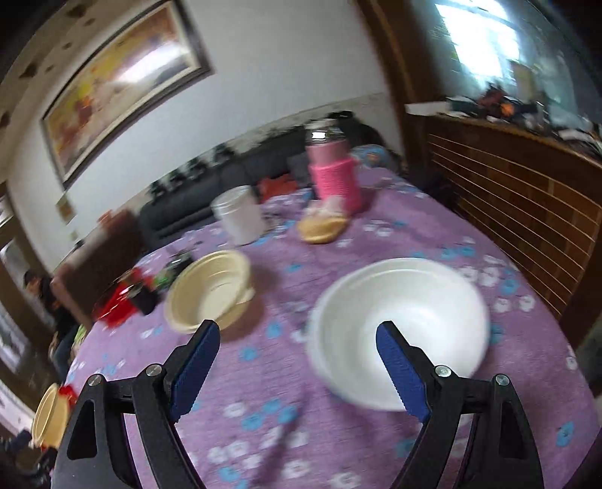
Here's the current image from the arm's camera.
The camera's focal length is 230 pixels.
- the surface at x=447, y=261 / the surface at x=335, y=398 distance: 0.203 m
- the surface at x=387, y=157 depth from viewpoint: 1.004 m
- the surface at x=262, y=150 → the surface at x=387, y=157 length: 0.793 m
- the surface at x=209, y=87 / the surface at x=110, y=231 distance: 1.282 m
